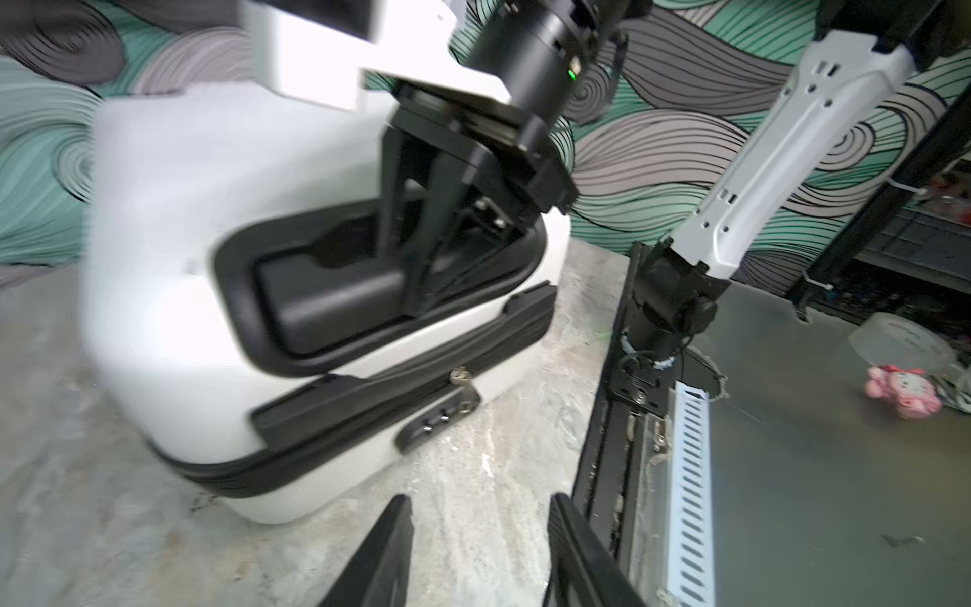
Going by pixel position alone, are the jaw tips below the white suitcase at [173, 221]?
yes
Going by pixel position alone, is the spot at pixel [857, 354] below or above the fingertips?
above
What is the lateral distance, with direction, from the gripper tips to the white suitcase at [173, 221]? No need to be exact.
16 cm to the left
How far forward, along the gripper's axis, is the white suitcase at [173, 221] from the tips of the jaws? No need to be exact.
11 cm
